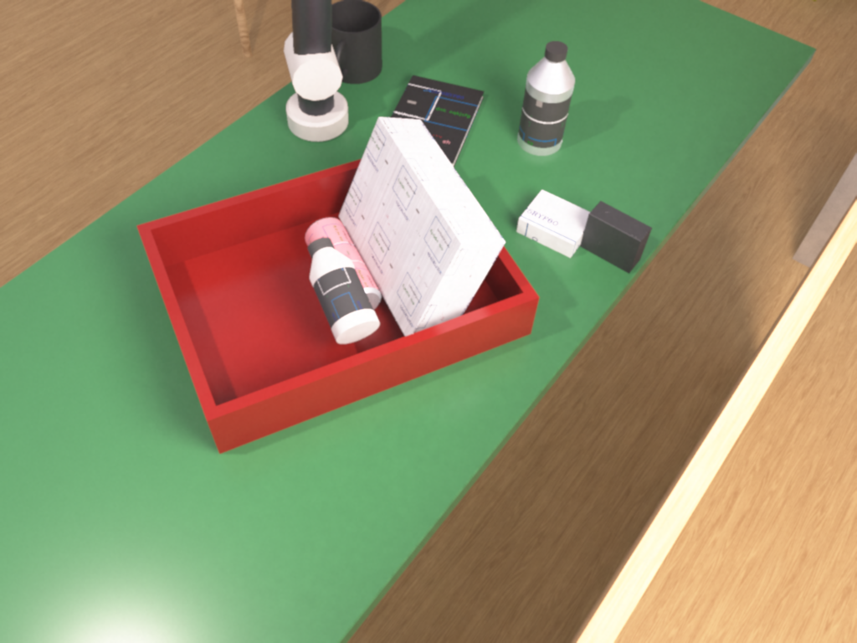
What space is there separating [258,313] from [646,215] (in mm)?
553

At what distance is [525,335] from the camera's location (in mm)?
1013

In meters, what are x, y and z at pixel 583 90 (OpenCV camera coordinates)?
(0.249, -0.371, 1.302)

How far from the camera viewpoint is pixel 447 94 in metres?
1.265

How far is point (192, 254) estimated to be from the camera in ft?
3.479

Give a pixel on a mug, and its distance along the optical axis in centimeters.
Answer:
(357, 46), 123.6 centimeters

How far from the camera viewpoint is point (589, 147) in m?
1.223

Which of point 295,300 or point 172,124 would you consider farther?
point 172,124

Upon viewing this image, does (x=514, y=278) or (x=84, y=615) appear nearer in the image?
(x=84, y=615)

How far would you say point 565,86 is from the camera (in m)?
1.118

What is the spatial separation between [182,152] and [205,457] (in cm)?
165.2

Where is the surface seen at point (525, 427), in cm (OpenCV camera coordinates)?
(22.1, 24.3, 186.3)

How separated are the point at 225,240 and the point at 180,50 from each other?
1.823 metres

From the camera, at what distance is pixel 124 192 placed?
2252 millimetres

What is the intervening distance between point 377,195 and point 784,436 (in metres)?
1.308

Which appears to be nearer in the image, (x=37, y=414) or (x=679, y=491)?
(x=679, y=491)

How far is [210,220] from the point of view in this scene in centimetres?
103.0

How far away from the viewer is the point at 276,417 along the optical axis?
2.953 feet

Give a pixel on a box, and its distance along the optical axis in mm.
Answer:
(615,236), 1049 mm
